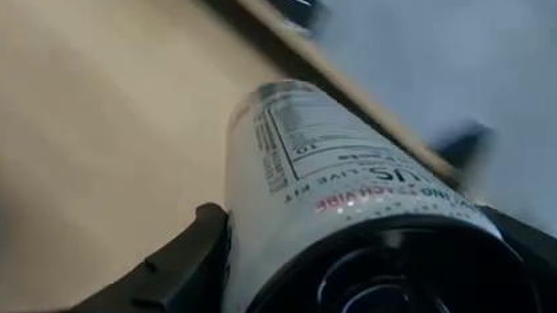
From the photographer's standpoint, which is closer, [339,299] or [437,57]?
[339,299]

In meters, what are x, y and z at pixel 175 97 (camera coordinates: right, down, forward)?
(-0.083, -0.048, 0.365)

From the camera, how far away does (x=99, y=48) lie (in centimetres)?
36.6

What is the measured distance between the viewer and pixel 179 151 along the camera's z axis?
35.8 cm

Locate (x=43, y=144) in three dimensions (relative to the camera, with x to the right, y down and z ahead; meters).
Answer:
(-0.179, -0.009, 0.352)

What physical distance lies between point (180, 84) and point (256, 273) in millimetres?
313

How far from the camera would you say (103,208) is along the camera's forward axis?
1.141 feet

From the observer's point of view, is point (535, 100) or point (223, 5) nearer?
point (223, 5)

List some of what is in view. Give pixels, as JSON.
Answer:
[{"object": "silver soda can", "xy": [327, 175]}]

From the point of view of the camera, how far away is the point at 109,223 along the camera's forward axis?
1.137 feet

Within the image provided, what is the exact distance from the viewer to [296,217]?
0.076m

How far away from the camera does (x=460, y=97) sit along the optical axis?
1296mm

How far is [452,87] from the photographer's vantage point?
4.264 feet

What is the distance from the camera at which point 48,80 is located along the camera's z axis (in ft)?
1.180

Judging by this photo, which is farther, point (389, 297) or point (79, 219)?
point (79, 219)

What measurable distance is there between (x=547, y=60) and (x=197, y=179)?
55.45 inches

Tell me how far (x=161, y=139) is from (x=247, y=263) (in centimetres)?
29.6

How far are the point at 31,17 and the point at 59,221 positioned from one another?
164 mm
